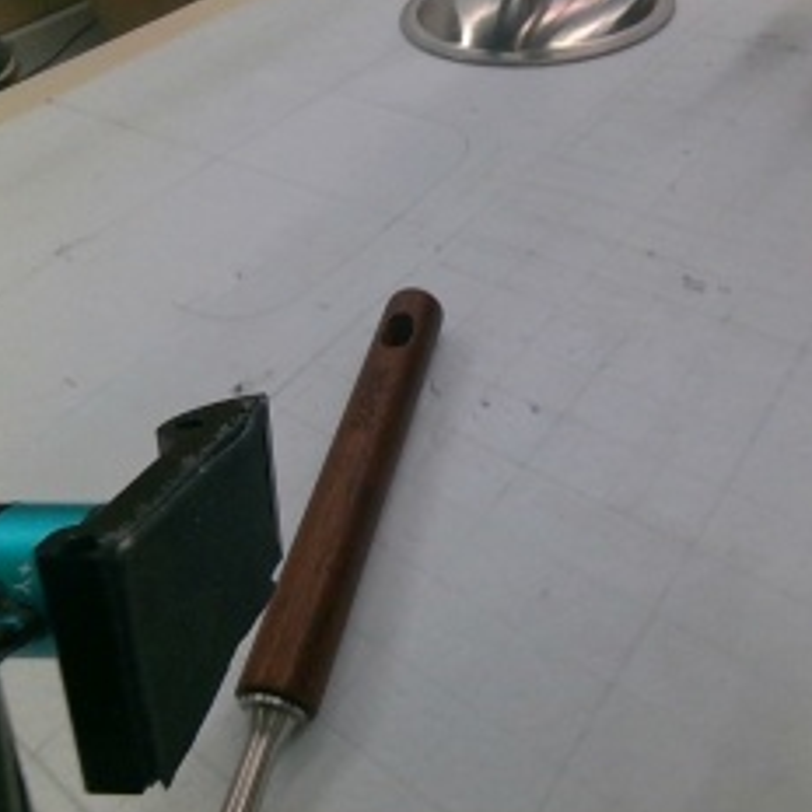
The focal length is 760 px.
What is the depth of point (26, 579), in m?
0.075
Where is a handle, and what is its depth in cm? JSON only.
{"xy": [288, 663], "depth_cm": 15.3}
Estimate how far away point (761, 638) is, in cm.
16.6
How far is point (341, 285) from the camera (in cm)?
26.2
